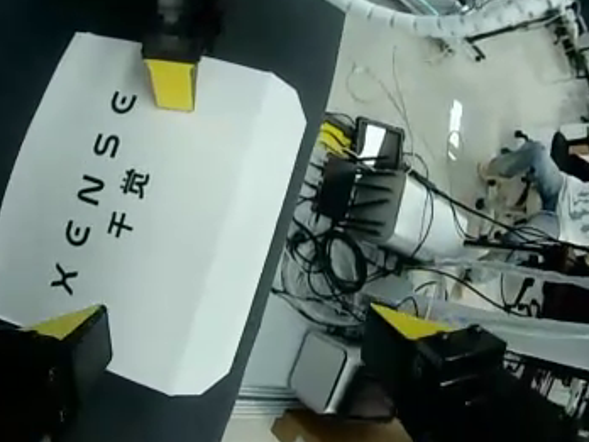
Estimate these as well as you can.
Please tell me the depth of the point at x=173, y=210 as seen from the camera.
7.0 inches

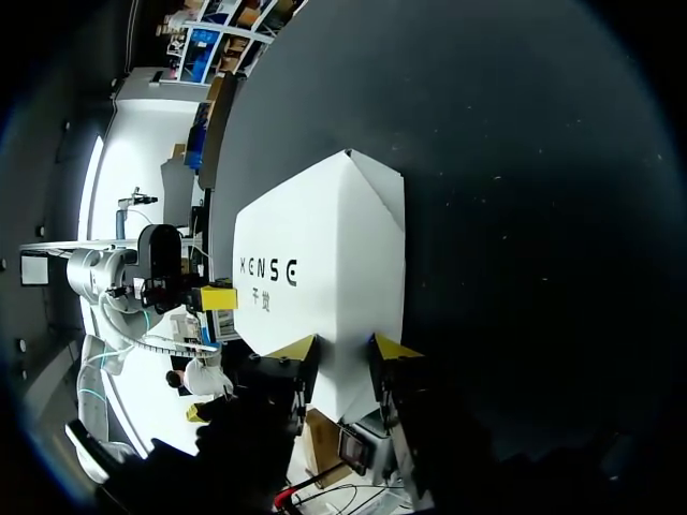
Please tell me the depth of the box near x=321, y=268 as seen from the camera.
4.2 inches

